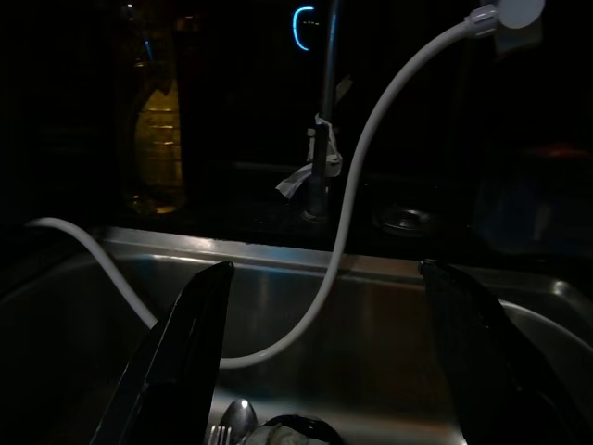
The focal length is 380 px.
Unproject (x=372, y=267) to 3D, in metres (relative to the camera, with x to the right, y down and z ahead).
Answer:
(0.079, 0.054, 0.380)

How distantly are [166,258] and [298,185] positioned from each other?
15.9cm

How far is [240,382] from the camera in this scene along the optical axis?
425 mm

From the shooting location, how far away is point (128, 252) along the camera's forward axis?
0.391m

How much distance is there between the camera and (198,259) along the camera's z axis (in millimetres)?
391

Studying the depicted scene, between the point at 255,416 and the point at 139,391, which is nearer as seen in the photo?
the point at 139,391

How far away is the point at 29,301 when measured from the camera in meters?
0.329

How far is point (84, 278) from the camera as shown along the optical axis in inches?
14.71

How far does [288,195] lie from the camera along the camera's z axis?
38.2 cm

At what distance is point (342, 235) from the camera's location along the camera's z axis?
1.205 feet

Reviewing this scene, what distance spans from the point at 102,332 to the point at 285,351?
19.6 centimetres

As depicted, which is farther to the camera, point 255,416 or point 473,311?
point 255,416

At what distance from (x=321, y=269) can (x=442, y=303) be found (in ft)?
0.949

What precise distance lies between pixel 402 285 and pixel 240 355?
19.5 cm

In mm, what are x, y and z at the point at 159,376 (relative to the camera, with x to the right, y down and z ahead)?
(-23, 27, 62)

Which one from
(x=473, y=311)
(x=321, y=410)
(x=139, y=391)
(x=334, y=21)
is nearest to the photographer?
(x=139, y=391)

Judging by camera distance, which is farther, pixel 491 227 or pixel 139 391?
pixel 491 227

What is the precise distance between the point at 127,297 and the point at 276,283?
0.148m

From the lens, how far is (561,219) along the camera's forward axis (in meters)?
0.363

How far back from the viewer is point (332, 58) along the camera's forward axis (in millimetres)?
368

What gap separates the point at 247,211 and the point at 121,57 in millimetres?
217

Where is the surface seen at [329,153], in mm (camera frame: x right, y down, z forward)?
(33, -60, 364)

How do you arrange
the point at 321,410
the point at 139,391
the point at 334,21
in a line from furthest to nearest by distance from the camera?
the point at 321,410
the point at 334,21
the point at 139,391
